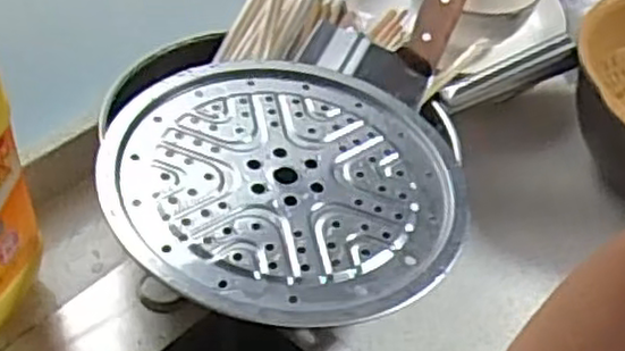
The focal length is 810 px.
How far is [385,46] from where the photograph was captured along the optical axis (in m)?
0.667

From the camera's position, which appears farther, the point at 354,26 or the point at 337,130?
the point at 354,26

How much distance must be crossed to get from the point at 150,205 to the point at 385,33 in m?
0.269

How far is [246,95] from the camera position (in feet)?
1.984

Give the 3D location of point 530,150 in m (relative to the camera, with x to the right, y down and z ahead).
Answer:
(0.189, -0.021, 0.717)

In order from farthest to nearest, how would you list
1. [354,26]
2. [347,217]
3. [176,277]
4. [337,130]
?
1. [354,26]
2. [337,130]
3. [347,217]
4. [176,277]

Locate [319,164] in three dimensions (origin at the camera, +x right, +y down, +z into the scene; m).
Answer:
(0.004, -0.008, 0.561)

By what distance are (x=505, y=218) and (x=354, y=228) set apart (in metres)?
0.192

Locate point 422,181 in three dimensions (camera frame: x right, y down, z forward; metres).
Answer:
(0.076, 0.004, 0.568)

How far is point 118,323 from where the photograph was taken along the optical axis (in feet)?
1.817

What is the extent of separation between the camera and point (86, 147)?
24.19 inches

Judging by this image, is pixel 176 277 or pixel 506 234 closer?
pixel 176 277

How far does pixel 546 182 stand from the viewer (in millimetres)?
693

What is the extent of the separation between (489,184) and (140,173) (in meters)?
0.308

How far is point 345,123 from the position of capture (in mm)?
602

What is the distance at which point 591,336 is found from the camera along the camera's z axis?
0.343m

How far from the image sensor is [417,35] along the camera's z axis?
66.4 cm

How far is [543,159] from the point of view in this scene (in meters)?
0.711

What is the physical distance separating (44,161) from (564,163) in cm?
43.0

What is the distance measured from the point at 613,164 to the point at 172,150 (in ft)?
1.124

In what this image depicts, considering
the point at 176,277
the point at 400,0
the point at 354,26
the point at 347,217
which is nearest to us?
the point at 176,277

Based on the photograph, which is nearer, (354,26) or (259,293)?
(259,293)

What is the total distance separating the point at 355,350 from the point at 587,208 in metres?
0.247
